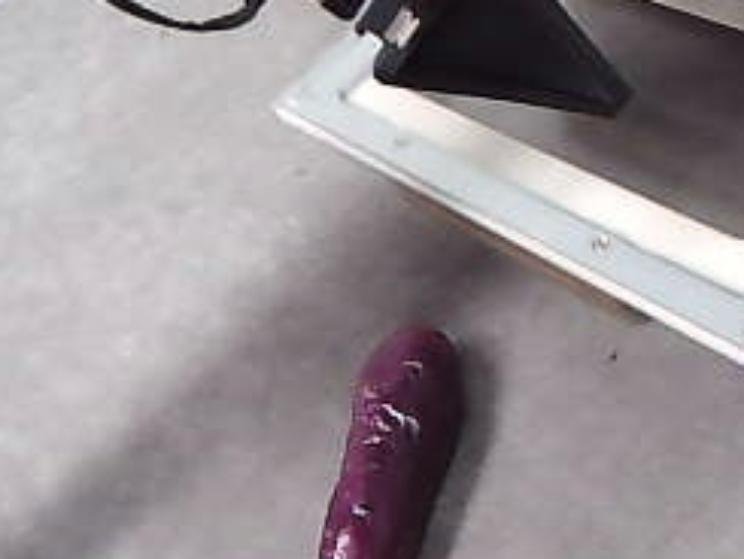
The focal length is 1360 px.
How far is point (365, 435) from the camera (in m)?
0.543
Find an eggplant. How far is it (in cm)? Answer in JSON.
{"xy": [381, 475], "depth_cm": 53.4}
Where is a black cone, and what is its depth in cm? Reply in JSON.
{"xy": [535, 47], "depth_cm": 46.8}
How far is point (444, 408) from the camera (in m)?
0.550
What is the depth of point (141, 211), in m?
0.742
